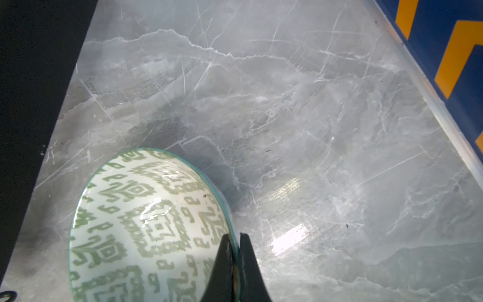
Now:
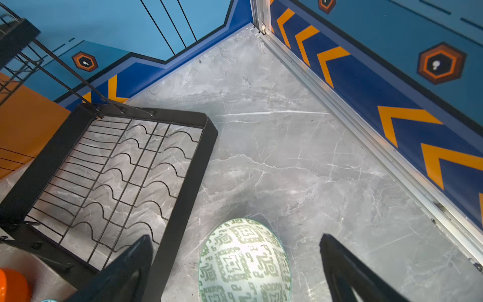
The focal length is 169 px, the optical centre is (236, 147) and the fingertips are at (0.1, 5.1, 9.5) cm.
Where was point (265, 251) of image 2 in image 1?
[210, 204]
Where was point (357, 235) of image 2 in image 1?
[350, 160]
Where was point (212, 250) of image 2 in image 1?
[108, 213]
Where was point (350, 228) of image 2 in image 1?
[342, 151]
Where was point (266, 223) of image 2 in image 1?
[213, 153]
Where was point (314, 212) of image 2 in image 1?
[291, 130]
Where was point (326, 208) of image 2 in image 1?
[311, 124]
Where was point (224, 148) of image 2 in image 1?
[132, 15]
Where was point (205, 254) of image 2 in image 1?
[83, 222]
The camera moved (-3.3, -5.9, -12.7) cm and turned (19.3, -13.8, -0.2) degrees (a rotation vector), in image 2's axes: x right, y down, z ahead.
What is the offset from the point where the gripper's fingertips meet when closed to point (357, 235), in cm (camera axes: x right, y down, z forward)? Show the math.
Same point in image 1: (350, 160)
Lens distortion: small
Without the rotation = (350, 160) rotated by (-19.3, 13.8, 0.2) degrees = (440, 234)
Shift in x = 440 - 357 = 83 px
Pixels from centre = 440 - 236 = 204 px
Depth = (focal length × move right - pixels from centre × move ahead) / shift = (169 × (-3.3) - 204 × (-12.7)) / 83 = (-557.7 - (-2590.8)) / 83 = 2033.1 / 83 = 24.5 cm
Right of the camera ≈ 17.5 cm
Down from the camera ≈ 11.8 cm
Offset = (right, down, depth) - fingertips = (17.5, 11.8, 24.5) - (0.1, 5.1, 9.5) = (17.4, 6.7, 15.0) cm
Between the fingers? no
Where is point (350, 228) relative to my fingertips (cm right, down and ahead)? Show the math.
Same point in image 1: (342, 151)
Lens distortion: small
Without the rotation = (342, 151) rotated by (-19.3, 13.8, 0.2) degrees = (423, 220)
Shift in x = 423 - 350 = 73 px
Pixels from centre = 423 - 236 = 187 px
Depth = (focal length × move right - pixels from centre × move ahead) / shift = (169 × (-3.3) - 187 × (-12.7)) / 73 = (-557.7 - (-2374.9)) / 73 = 1817.2 / 73 = 24.9 cm
Right of the camera ≈ 16.9 cm
Down from the camera ≈ 11.1 cm
Offset = (right, down, depth) - fingertips = (16.9, 11.1, 24.9) - (0.1, 5.1, 9.5) = (16.8, 6.0, 15.4) cm
Between the fingers? no
